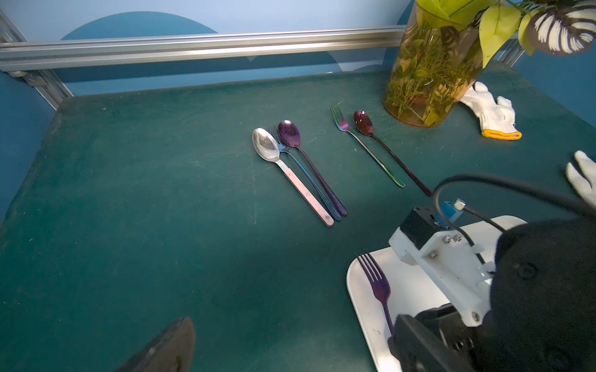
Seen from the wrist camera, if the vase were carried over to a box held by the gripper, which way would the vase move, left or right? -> left
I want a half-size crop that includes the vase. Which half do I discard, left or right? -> left
